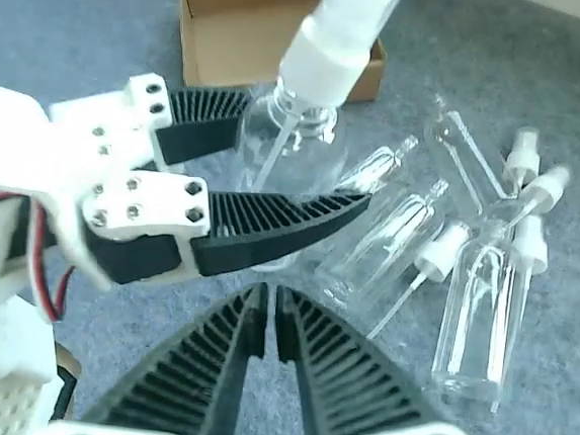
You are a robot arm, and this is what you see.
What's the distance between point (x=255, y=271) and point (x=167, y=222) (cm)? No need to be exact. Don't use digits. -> Eighteen centimetres
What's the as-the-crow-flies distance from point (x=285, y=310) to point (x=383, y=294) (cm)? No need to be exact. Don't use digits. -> Twenty centimetres
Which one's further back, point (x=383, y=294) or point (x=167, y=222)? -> Point (x=383, y=294)
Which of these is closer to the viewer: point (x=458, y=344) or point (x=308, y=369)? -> Point (x=308, y=369)
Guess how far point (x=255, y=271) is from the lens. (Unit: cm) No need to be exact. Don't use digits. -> Thirty-one centimetres
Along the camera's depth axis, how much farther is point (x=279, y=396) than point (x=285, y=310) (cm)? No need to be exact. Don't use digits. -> Sixteen centimetres
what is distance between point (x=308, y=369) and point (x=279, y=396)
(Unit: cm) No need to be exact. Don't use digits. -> Nineteen centimetres
